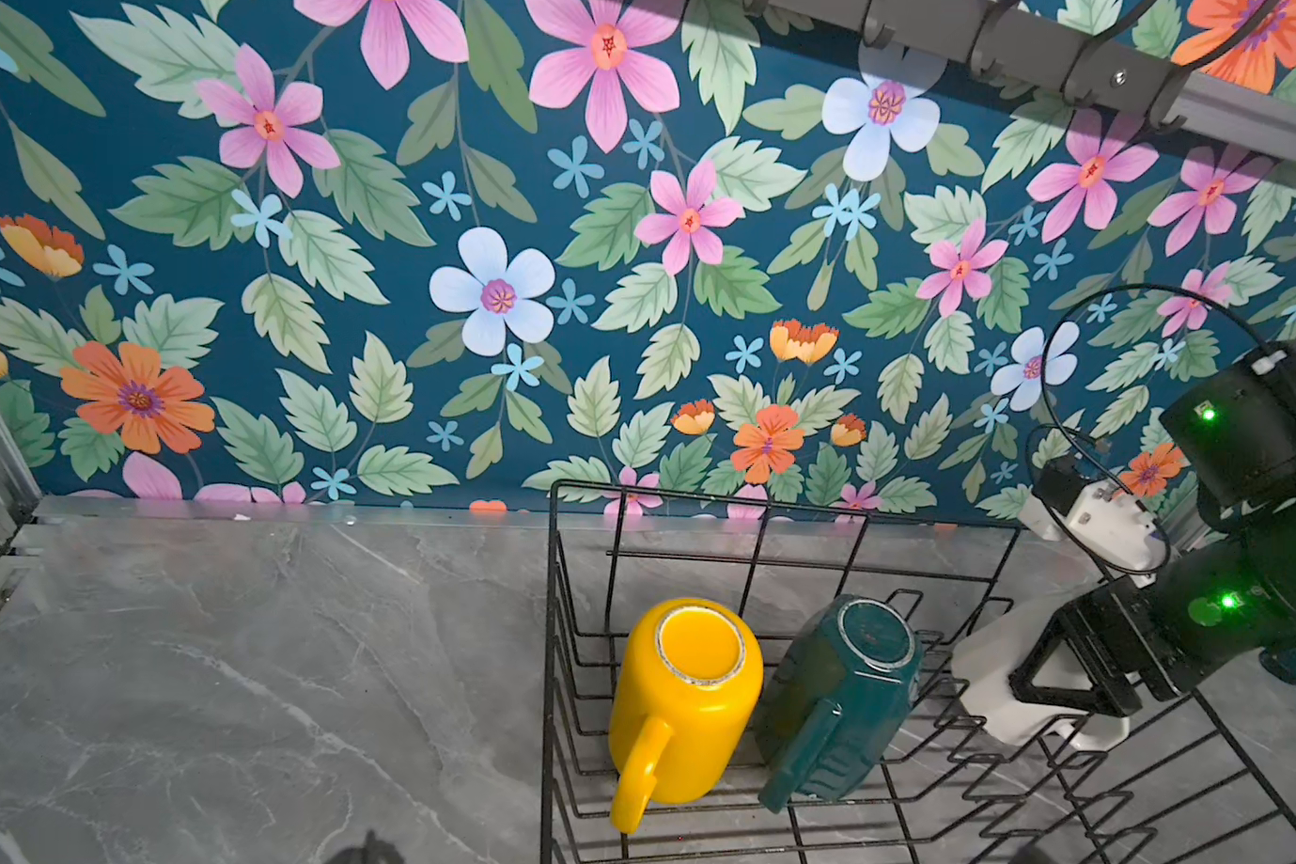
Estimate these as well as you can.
Input: How far should the jaws open to grab the yellow mug at column 689, row 676?
Output: 2.9 inches
Input: How long is the yellow mug at column 689, row 676?
Output: 4.6 inches
Input: distance from camera to the teal mug at column 834, row 708?
Output: 14.0 inches
Input: How far is the yellow mug at column 689, row 676 to the teal mug at column 834, row 708?
Output: 3.4 inches
